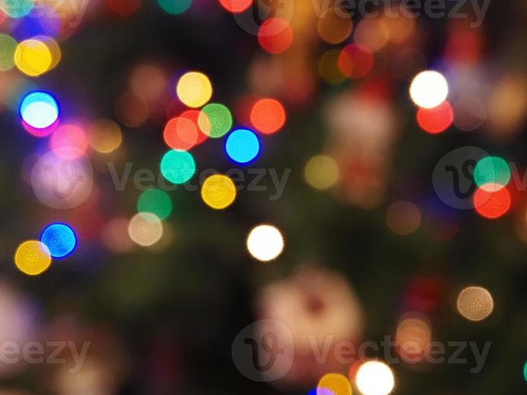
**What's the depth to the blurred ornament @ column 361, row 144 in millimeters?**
730 millimeters

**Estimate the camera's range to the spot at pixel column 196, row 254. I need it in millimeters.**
708 millimeters

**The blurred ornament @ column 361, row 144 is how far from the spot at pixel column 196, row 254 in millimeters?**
163 millimeters

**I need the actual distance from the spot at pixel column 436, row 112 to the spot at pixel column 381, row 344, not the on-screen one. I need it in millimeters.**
193 millimeters

